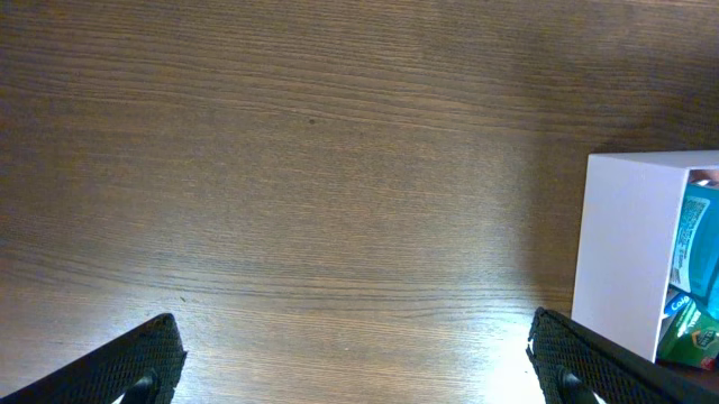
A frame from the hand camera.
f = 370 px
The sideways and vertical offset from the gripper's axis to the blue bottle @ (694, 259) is 8in right and 2in down.
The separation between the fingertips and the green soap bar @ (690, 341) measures 14in.
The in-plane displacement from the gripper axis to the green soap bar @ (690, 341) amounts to 11in right and 6in down.
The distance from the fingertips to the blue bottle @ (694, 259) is 9in.
